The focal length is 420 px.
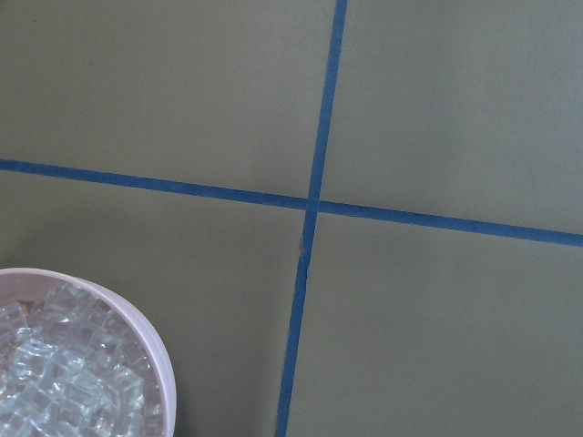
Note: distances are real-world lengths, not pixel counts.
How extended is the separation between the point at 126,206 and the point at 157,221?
0.032 m

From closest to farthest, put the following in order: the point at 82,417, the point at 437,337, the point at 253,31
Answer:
the point at 82,417 < the point at 437,337 < the point at 253,31

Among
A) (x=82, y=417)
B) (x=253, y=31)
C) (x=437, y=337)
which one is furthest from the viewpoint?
(x=253, y=31)

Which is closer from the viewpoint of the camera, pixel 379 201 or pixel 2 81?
pixel 379 201

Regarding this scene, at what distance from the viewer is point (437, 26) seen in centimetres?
37.3

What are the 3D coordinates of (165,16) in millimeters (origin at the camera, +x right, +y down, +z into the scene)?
(-117, -185, 387)

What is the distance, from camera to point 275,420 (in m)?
0.354

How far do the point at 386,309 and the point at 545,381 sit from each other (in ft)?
0.461

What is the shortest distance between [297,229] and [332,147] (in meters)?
0.079

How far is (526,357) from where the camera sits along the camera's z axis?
13.69 inches

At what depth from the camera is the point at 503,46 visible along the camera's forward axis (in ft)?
1.208

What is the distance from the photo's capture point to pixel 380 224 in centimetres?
36.2

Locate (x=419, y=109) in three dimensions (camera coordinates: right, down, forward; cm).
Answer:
(11.1, -9.4, 36.8)

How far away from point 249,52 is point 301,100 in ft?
0.216

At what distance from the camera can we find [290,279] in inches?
14.28

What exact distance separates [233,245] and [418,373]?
190 mm

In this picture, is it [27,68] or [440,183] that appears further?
[27,68]

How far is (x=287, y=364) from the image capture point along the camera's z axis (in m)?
0.357

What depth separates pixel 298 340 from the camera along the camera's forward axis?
358 millimetres

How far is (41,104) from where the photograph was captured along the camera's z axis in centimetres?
38.7

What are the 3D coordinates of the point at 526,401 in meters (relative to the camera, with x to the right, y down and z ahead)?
(0.193, 0.152, 0.345)

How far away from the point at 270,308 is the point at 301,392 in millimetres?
75
